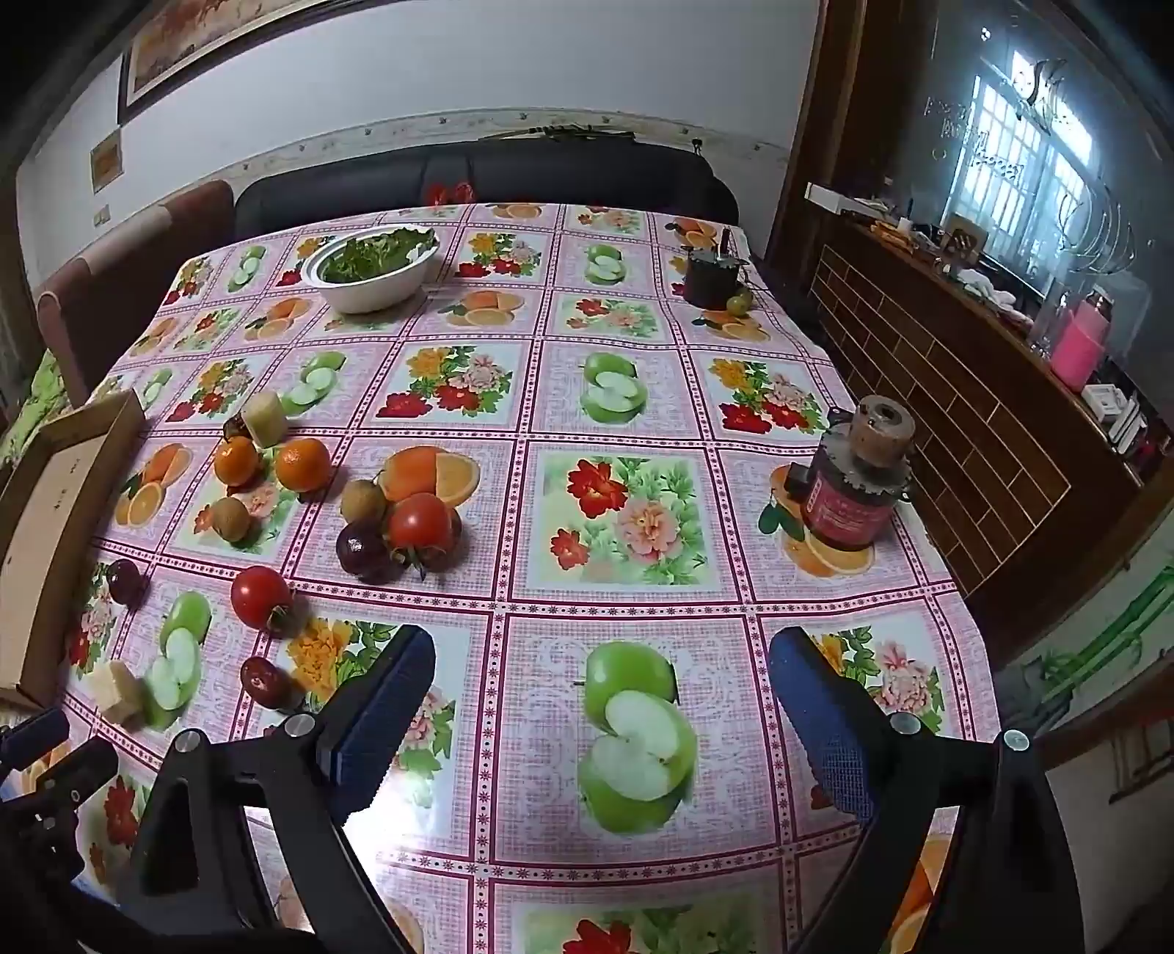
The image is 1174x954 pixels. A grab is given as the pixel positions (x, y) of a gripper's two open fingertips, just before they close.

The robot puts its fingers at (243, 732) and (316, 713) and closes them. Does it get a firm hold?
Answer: No

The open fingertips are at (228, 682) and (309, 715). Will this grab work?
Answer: Yes

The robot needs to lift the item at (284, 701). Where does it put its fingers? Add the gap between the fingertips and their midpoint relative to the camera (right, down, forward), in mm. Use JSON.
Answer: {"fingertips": [[236, 699], [305, 671]], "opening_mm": 44, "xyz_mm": [-155, 85, 157]}

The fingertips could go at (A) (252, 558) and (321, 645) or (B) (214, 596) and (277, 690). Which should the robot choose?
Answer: A

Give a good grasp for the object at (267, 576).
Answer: [[236, 645], [302, 572]]

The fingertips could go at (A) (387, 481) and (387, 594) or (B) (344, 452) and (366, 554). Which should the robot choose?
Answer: A

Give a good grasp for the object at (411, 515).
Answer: [[396, 591], [404, 484]]

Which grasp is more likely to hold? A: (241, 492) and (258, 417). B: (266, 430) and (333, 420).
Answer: A

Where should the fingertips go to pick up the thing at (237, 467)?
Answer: [[221, 439], [271, 464]]

